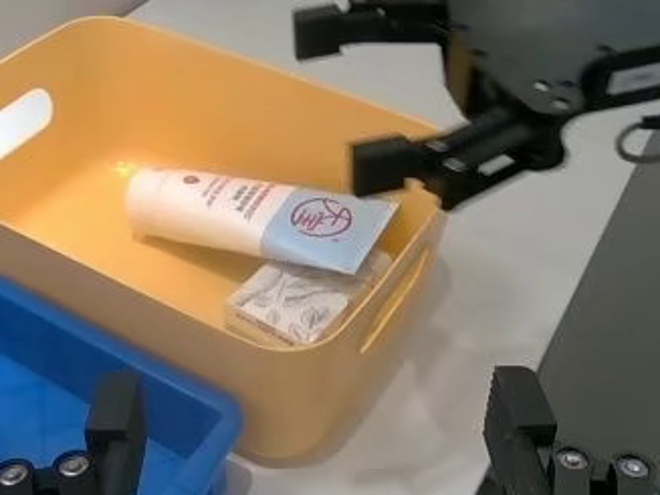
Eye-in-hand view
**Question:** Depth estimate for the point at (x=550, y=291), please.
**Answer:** Approximately 0.589 metres.

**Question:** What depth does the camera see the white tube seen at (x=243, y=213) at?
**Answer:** Approximately 0.539 metres.

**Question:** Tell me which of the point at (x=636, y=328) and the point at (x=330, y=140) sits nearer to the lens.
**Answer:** The point at (x=330, y=140).

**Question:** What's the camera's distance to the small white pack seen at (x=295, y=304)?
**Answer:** Approximately 0.527 metres.

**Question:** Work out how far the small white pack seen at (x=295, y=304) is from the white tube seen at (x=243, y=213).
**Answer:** Approximately 0.071 metres.

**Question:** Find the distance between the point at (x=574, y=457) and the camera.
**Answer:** Approximately 0.152 metres.

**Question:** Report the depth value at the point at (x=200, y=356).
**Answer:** Approximately 0.395 metres.

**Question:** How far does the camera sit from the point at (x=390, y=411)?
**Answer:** Approximately 0.501 metres.

